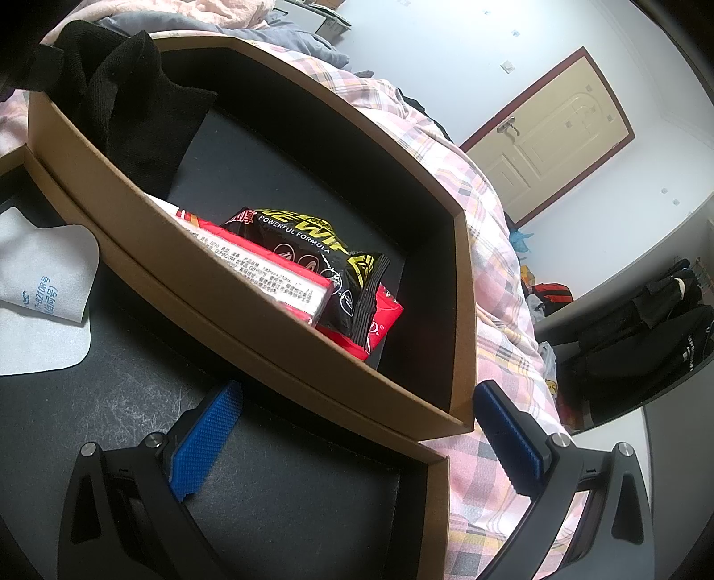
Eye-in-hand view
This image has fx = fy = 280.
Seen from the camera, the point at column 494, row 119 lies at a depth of 146.8 cm.
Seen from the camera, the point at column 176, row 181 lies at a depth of 16.0 cm.
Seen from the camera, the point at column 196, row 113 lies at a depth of 14.0 cm.
